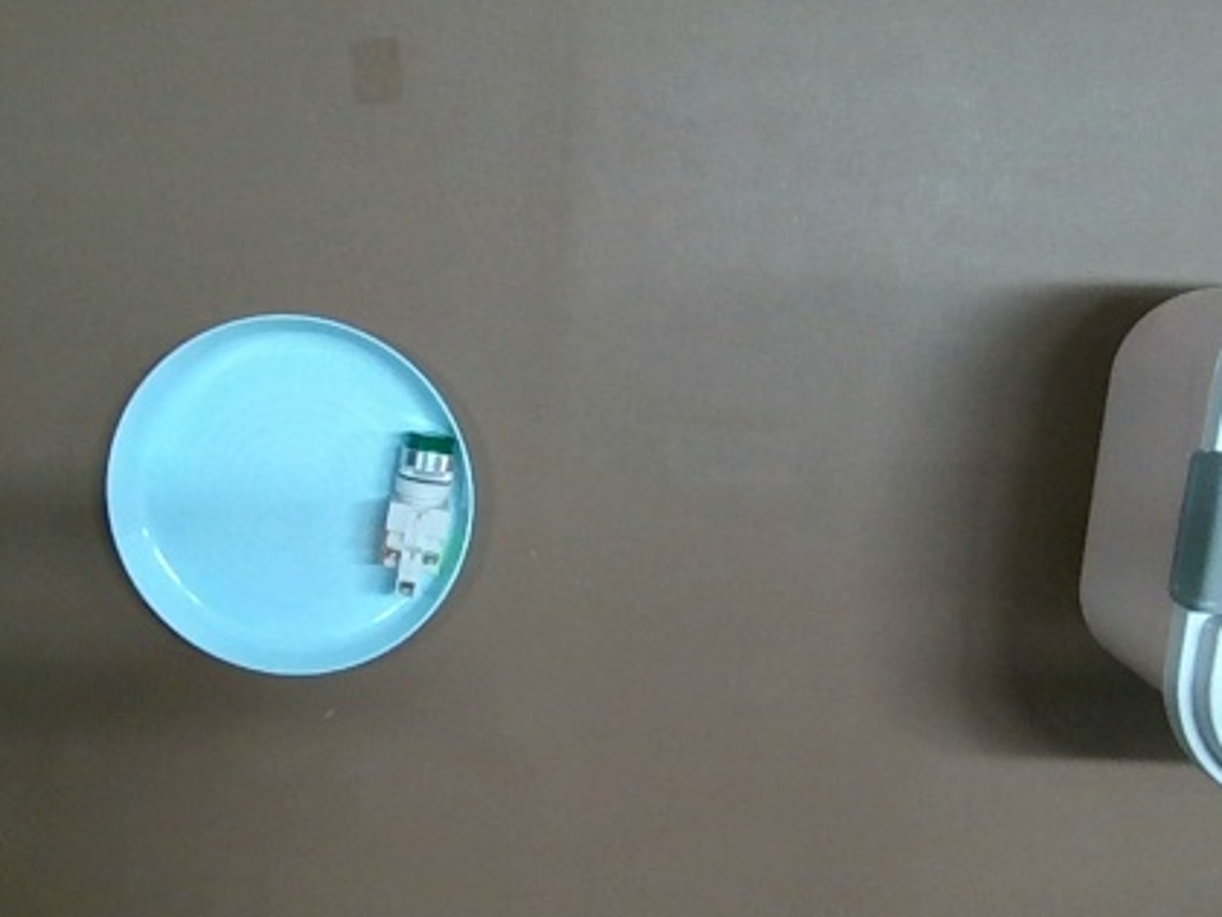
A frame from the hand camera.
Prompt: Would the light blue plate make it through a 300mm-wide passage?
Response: yep

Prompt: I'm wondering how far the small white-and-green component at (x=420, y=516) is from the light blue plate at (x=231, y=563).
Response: roughly 111mm

